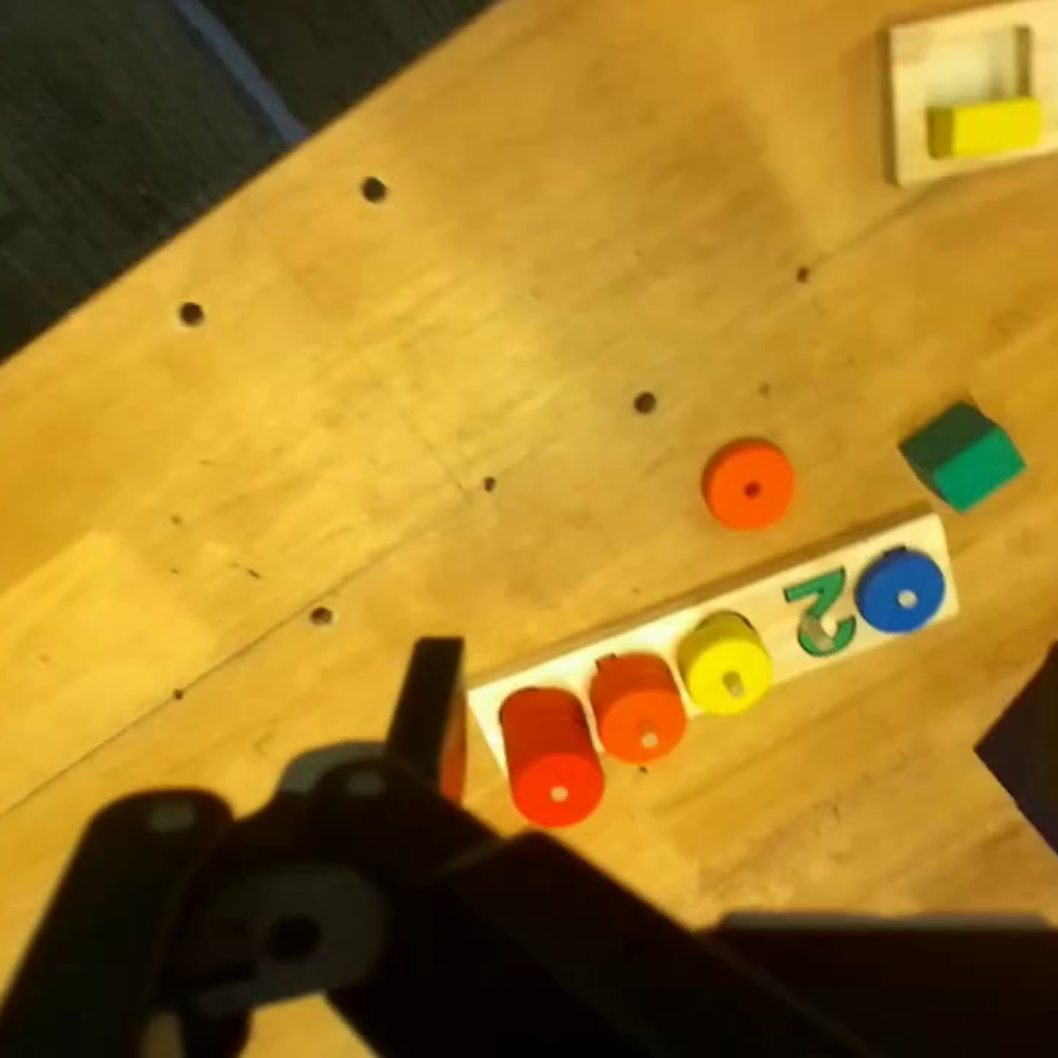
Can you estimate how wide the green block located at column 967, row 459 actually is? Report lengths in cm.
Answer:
3.7
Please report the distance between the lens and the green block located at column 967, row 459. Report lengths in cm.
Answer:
42.4
